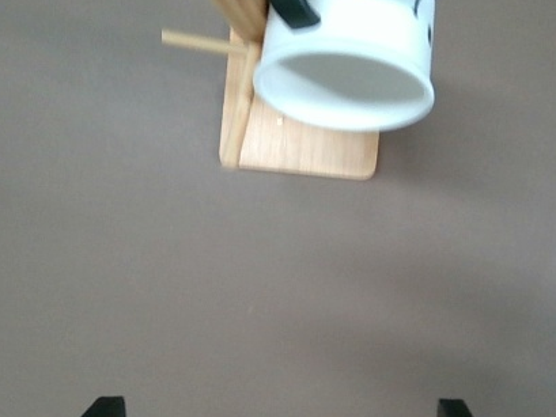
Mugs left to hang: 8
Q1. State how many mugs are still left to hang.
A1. There are 8 mugs left to hang.

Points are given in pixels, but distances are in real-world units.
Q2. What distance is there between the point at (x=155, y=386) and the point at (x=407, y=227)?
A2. Estimated: 316 mm.

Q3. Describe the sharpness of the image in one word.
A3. Blurry

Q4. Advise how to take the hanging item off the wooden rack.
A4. Hold it firmly and ease it off its peg slowly so the rack doesn't tip over.

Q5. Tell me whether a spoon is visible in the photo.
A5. No, there's no spoon.

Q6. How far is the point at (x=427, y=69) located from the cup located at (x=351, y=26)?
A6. Estimated: 45 mm.

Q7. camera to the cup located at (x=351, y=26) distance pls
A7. Around 239 mm.

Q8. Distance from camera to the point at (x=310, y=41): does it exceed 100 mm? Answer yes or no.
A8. Yes.

